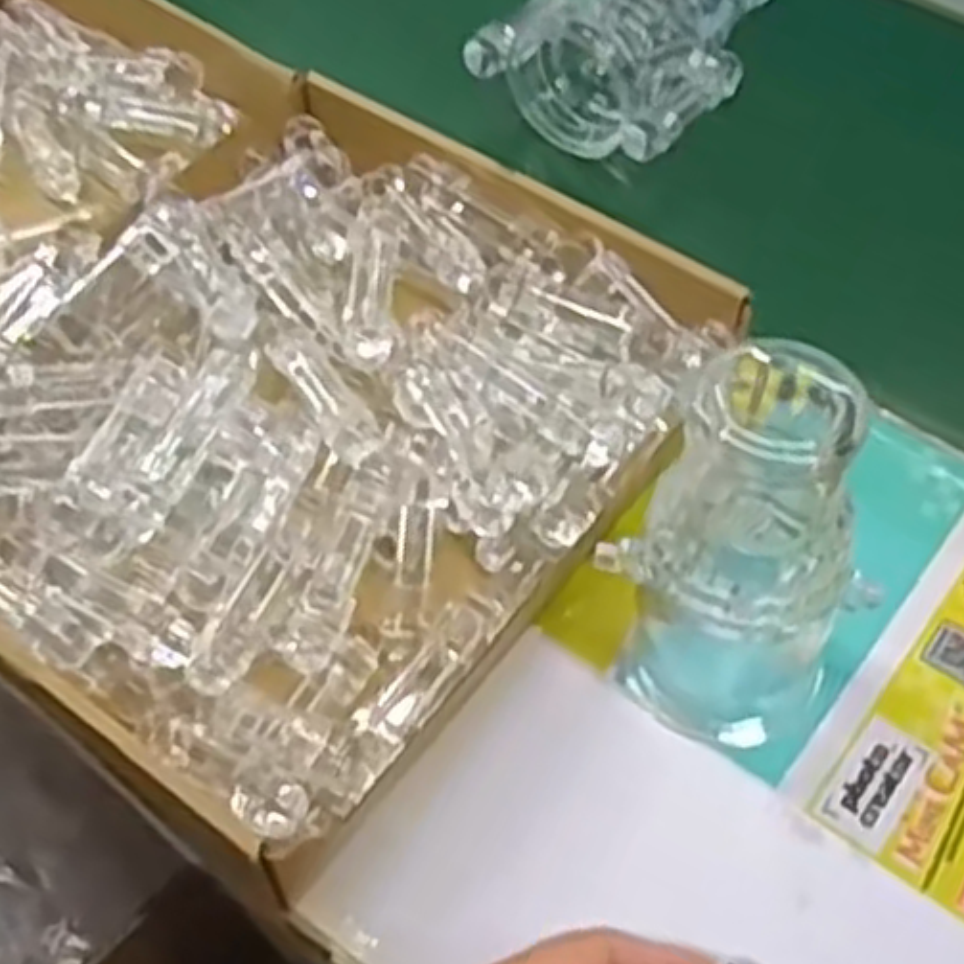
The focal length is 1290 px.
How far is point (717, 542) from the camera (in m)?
0.421
